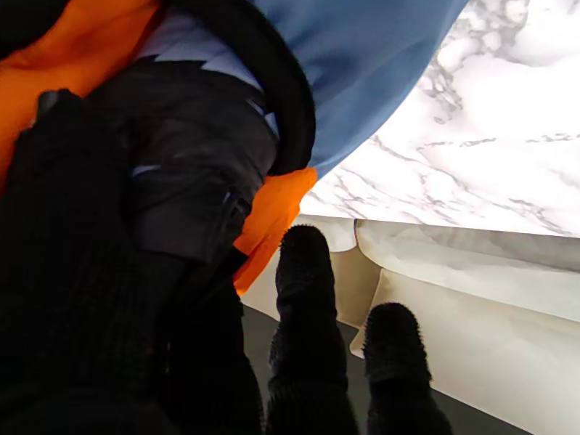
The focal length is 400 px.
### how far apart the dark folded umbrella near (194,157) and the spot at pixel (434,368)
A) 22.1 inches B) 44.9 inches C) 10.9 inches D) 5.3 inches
A) 22.1 inches

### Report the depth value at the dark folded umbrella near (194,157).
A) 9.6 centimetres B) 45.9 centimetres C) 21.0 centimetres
A) 9.6 centimetres

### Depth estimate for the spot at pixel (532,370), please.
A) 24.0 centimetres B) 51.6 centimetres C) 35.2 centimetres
B) 51.6 centimetres

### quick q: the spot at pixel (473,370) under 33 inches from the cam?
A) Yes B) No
A) Yes

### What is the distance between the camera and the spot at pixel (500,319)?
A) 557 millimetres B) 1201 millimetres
A) 557 millimetres

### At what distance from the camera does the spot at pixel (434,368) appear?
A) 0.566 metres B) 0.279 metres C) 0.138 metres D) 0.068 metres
A) 0.566 metres

